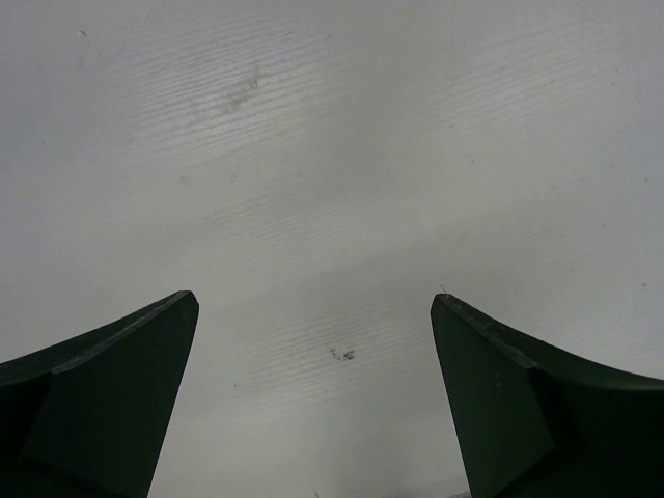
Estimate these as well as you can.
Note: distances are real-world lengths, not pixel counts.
- range point (296, 79) to point (499, 359): 217 millimetres
- point (331, 452) distance to camera: 299 millimetres
- estimated 3D distance, point (331, 452) to point (146, 182): 231 millimetres
- which farther point (140, 389) vs point (383, 343): point (383, 343)
- point (85, 370) camera distance: 83 millimetres
